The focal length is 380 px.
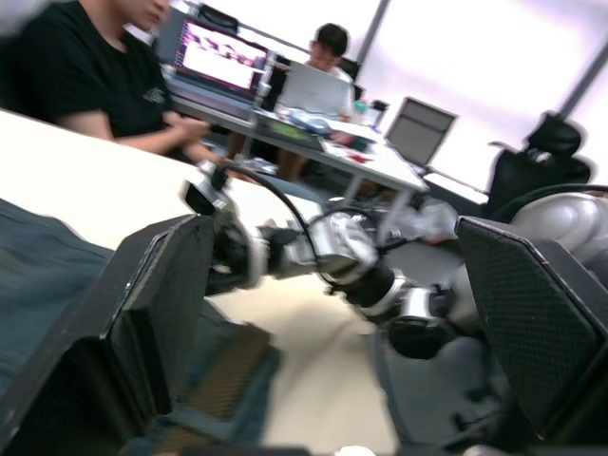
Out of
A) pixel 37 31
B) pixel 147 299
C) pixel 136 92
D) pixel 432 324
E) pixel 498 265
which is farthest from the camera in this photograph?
pixel 136 92

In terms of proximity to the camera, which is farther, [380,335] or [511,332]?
[380,335]

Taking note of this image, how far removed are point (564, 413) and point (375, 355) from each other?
41.4cm

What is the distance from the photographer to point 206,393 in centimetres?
30.3

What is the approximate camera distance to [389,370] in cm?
44.6

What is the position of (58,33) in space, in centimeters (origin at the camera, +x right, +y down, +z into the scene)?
(-54.4, -43.1, 83.7)

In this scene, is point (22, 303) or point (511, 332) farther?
point (22, 303)

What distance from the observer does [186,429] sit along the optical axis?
273mm

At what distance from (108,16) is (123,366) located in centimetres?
111.8

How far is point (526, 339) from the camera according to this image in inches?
2.93

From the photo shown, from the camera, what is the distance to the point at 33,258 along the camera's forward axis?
0.367 metres

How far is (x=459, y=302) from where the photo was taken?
0.404 m

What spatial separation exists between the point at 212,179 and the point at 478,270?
0.264 m

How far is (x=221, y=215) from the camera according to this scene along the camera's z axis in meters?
0.318

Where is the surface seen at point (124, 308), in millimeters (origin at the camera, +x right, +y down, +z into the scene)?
(-28, 13, 60)

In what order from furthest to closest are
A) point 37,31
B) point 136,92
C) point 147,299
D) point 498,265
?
point 136,92 > point 37,31 > point 498,265 > point 147,299

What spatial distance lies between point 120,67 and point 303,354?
92.1 cm

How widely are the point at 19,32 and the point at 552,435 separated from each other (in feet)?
3.630

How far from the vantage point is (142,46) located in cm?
105.9

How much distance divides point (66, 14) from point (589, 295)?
43.01 inches

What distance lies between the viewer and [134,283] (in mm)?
64

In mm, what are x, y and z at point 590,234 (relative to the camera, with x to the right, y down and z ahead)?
(227, 7, 291)

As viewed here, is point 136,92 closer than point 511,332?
No
